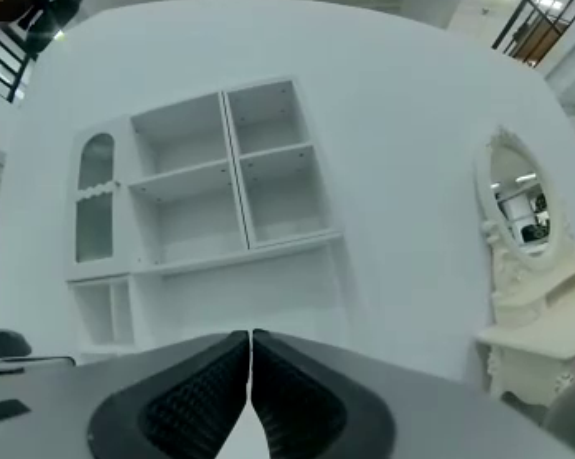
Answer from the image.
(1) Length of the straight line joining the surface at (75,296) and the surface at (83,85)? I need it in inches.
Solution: 57.9 in.
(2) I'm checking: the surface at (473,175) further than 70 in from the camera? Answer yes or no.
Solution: No.
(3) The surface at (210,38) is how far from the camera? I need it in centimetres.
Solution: 123.6 cm.
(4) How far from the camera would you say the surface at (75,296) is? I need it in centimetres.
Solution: 69.6 cm.
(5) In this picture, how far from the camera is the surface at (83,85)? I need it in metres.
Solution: 1.191 m.
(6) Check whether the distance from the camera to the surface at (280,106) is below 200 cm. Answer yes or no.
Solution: Yes.
